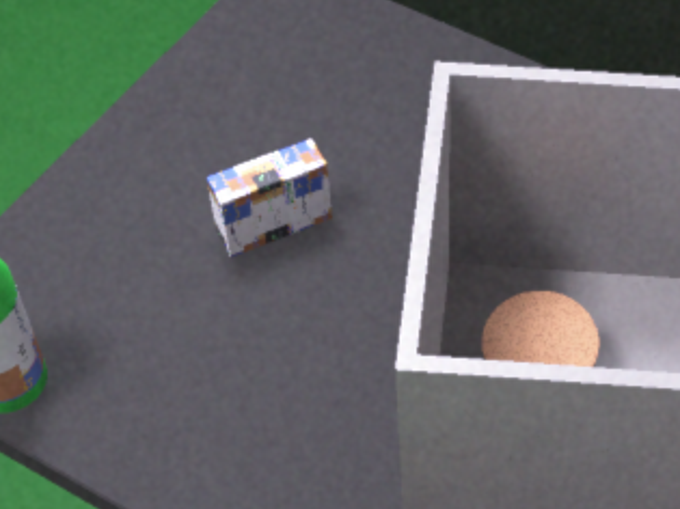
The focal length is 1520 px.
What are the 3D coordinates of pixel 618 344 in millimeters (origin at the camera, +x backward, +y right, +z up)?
(-1173, 218, -70)

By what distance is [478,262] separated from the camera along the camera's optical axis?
1226mm

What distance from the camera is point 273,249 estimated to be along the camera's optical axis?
1.25 meters

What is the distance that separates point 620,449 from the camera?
3.128 ft

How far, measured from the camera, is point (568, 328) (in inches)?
44.39

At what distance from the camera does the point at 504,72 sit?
1059mm

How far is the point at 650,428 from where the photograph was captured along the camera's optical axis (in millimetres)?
929

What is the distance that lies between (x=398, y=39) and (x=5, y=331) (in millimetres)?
482

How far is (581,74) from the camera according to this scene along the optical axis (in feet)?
3.46

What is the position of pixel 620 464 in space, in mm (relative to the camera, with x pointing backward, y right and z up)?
(-968, 181, -136)

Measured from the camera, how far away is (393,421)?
114.6cm

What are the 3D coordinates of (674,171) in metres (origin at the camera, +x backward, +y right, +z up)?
(-1.108, 0.248, 0.062)

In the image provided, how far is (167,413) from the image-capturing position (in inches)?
45.79
